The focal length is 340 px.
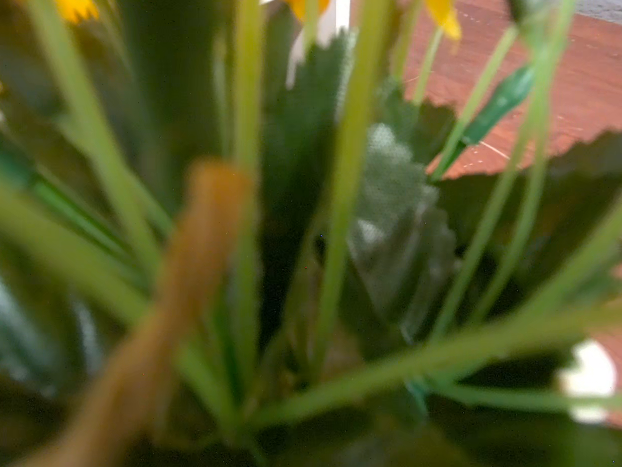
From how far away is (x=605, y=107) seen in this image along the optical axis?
268 mm

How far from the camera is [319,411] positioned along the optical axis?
0.06 m

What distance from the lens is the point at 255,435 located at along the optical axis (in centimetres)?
6.2

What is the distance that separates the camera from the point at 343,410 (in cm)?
6.1
